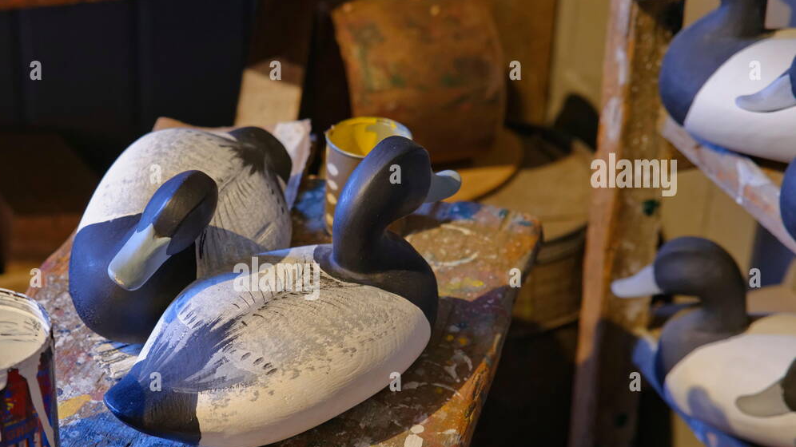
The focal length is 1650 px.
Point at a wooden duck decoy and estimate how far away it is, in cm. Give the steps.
Position in the image: (294, 330)
Endpoints: (145, 432), (459, 183)
Apparent size = √((459 - 145)² + (432 - 183)²) = 401 px
Physical size ≈ 24.8 cm
Distance from the camera = focal length · physical size / apparent size = 1650 · 24.8 / 401 = 102.0 cm
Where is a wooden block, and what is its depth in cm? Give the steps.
Position in the image: (425, 68)
Endpoints: (348, 1), (498, 130)
Apparent size = √((498 - 348)² + (130 - 1)²) = 198 px
Physical size ≈ 19.3 cm
Distance from the camera = focal length · physical size / apparent size = 1650 · 19.3 / 198 = 160.8 cm
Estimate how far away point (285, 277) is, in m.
1.046
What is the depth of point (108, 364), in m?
1.098
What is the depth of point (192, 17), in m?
1.861
